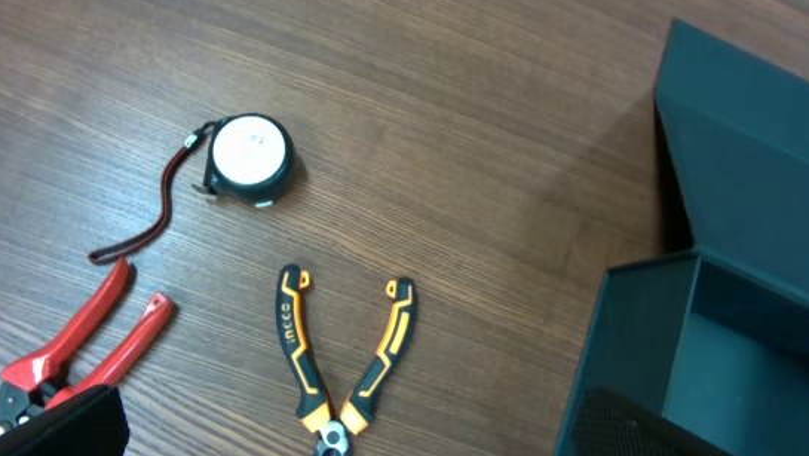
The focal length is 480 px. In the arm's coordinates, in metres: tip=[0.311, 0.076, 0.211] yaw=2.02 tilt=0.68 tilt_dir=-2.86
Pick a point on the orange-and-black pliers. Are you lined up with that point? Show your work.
Orange-and-black pliers: at (315, 413)
Where the gripper would land if lowered vertically: (307, 364)
Error right in the image ~ 0.006 m
Error up in the image ~ -0.029 m
Image right, in the arm's axes = (cos(yaw), sin(yaw)) = (cos(2.02), sin(2.02)) = (-0.434, 0.901)
Image up, in the arm's axes = (-sin(yaw), cos(yaw)) = (-0.901, -0.434)
Move = error right * image right + error up * image up = 0.006 * (-0.434, 0.901) + (-0.029) * (-0.901, -0.434) = (0.024, 0.018) m
Target = tip + move = (0.311, 0.076) + (0.024, 0.018) = (0.335, 0.094) m
Length of the move = sqrt(0.024**2 + 0.018**2) = 0.030 m
Lined up (within 0.02 m)? 0.030 >= 0.02, so no
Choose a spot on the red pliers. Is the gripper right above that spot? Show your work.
Red pliers: at (34, 389)
Where the gripper would land if lowered vertically: (307, 364)
Error right in the image ~ -0.157 m
Error up in the image ~ -0.015 m
Image right, in the arm's axes = (cos(yaw), sin(yaw)) = (cos(2.02), sin(2.02)) = (-0.434, 0.901)
Image up, in the arm's axes = (-sin(yaw), cos(yaw)) = (-0.901, -0.434)
Move = error right * image right + error up * image up = -0.157 * (-0.434, 0.901) + (-0.015) * (-0.901, -0.434) = (0.082, -0.135) m
Target = tip + move = (0.311, 0.076) + (0.082, -0.135) = (0.393, -0.059) m
Length of the move = sqrt(0.082**2 + (-0.135)**2) = 0.158 m
Lined up (within 0.02 m)? 0.158 >= 0.02, so no
